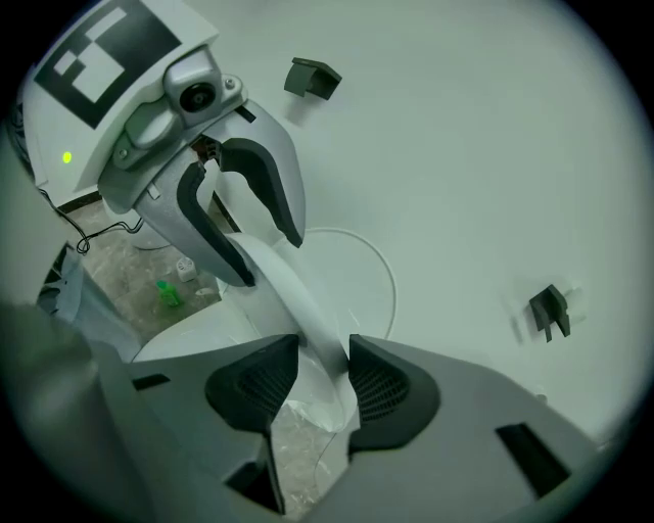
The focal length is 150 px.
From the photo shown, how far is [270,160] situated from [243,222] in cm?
104.2

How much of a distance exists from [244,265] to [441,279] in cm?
54.6

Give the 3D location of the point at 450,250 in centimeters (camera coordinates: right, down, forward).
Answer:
(37.1, -2.3, 39.2)

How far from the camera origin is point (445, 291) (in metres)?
0.435

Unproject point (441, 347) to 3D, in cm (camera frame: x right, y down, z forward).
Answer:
(46.9, 36.4, 49.0)

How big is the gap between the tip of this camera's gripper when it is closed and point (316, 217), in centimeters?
56.5

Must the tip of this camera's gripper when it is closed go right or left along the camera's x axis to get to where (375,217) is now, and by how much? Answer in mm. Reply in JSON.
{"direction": "right", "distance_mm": 170}

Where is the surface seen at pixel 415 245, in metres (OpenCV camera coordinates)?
(0.281, -0.041, 0.449)

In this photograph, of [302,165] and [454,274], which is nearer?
[454,274]

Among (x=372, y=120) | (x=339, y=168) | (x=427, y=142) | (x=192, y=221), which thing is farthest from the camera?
(x=339, y=168)

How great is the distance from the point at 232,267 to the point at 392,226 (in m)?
0.479

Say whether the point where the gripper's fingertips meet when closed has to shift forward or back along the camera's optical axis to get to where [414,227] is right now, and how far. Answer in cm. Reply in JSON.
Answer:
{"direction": "forward", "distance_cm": 32.6}

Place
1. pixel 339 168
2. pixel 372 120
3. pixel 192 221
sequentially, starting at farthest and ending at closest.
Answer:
pixel 339 168, pixel 372 120, pixel 192 221

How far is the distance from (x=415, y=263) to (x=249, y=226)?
0.950 m

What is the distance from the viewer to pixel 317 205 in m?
0.603

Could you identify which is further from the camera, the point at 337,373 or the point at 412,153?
the point at 412,153

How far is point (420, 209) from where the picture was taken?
405 millimetres

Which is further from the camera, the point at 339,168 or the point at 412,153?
the point at 339,168

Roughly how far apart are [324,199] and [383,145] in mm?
283

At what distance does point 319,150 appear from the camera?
20.16 inches

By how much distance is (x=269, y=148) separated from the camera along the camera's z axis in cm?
8.6

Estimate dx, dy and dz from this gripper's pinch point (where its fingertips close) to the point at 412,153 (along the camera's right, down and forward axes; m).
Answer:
(0.253, -0.354, 0.253)

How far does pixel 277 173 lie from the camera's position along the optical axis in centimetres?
9.6

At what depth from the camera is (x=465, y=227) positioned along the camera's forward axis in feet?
1.138

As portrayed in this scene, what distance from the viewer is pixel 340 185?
518 millimetres

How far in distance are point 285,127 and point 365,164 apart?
42.6 centimetres

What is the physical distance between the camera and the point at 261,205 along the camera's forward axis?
800mm
